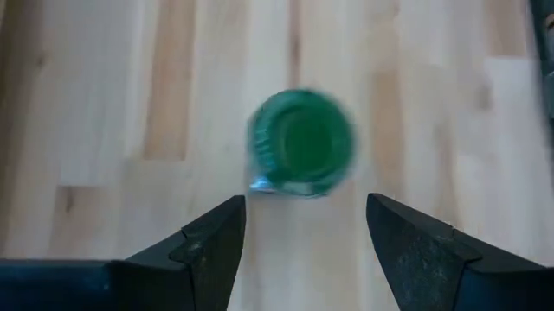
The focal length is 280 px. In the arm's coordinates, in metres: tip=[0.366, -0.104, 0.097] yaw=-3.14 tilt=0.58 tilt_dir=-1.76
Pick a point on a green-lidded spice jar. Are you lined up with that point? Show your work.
Green-lidded spice jar: at (301, 142)
Where the gripper would land: (276, 213)
Error right in the picture ≈ -0.003 m
Error up in the picture ≈ 0.024 m
Picture right, in the arm's axes = (cos(yaw), sin(yaw)) = (cos(-3.14), sin(-3.14)) = (-1.000, -0.002)
Picture up, in the arm's axes = (-sin(yaw), cos(yaw)) = (0.002, -1.000)
Move = error right · picture right + error up · picture up = -0.003 · (-1.000, -0.002) + 0.024 · (0.002, -1.000) = (0.003, -0.024) m
New position = tip + move = (0.366, -0.104) + (0.003, -0.024) = (0.369, -0.128) m
Distance to move = √(0.003² + (-0.024)²) = 0.024 m
Lined up (within 0.02 m)? 0.024 ≥ 0.02, so no
